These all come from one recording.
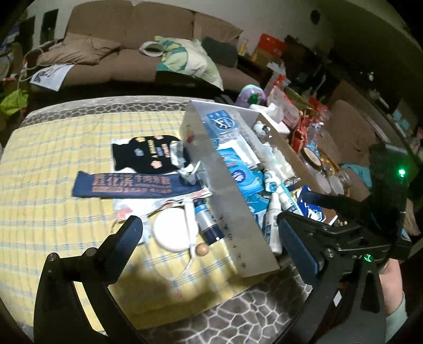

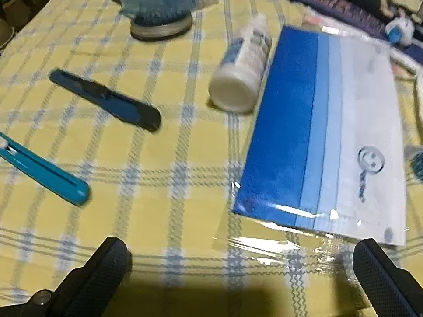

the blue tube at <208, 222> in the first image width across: 3.0 centimeters
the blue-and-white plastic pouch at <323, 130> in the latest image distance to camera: 15.5 centimeters
